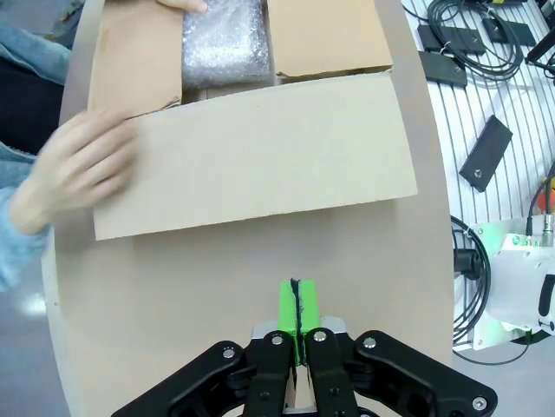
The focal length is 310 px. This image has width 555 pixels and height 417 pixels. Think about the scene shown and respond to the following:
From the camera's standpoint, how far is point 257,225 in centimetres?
39.2

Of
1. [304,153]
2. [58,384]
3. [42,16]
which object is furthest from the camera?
[42,16]

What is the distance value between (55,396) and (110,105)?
6.521 feet

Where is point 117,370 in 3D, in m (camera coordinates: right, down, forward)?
(-0.245, 0.244, 0.400)

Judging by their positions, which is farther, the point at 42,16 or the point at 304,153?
the point at 42,16

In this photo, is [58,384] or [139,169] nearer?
[139,169]

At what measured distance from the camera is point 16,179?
430 mm

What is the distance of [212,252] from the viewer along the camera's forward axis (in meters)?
0.40

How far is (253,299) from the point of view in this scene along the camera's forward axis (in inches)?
15.17

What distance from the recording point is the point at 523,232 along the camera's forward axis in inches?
18.34

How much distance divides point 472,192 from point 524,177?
14.1cm

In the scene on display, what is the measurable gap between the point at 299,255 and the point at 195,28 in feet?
1.03

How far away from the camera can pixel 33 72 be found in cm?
41.0

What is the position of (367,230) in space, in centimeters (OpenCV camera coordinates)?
(11.3, 2.2, 37.5)

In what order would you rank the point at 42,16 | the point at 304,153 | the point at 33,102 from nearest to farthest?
the point at 304,153 → the point at 33,102 → the point at 42,16

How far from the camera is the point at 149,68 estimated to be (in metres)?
0.32

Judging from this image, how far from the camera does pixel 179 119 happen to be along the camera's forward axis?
299 mm

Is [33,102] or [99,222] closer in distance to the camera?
[99,222]

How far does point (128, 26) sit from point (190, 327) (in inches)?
16.10

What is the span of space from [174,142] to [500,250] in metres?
0.55

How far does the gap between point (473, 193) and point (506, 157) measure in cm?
11.4

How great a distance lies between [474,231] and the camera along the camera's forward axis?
0.48m

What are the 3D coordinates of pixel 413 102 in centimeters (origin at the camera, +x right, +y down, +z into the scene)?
(18.6, -15.0, 38.0)
